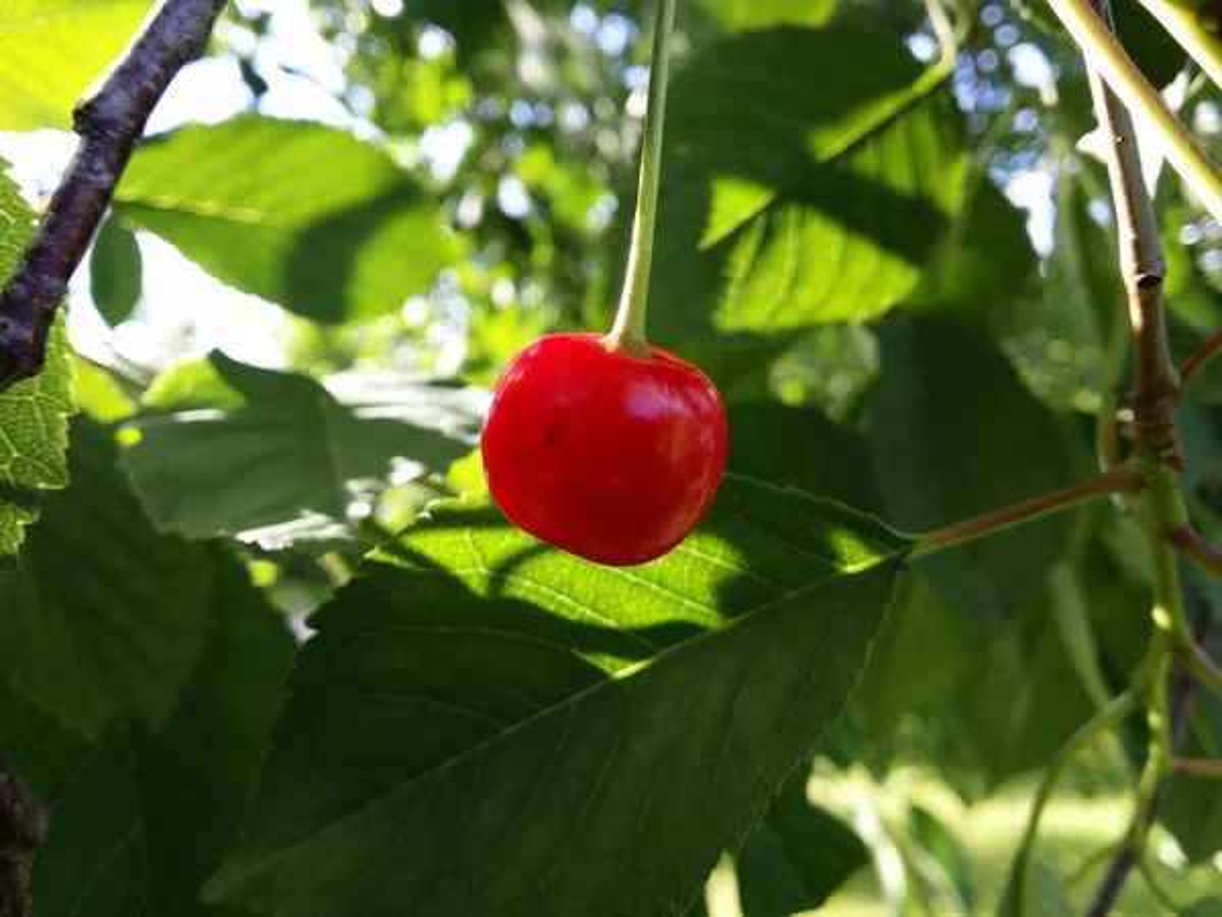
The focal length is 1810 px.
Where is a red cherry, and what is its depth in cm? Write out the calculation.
Pixel: (603, 449)
Endpoints: (489, 412), (717, 483)
Apparent size = √((717 - 489)² + (483 - 412)²) = 239 px
Physical size ≈ 2.0 cm
Distance = focal length · physical size / apparent size = 1810 · 2.0 / 239 = 15.1 cm
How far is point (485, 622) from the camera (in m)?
0.176
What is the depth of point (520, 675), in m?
0.175
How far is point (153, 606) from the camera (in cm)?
19.7
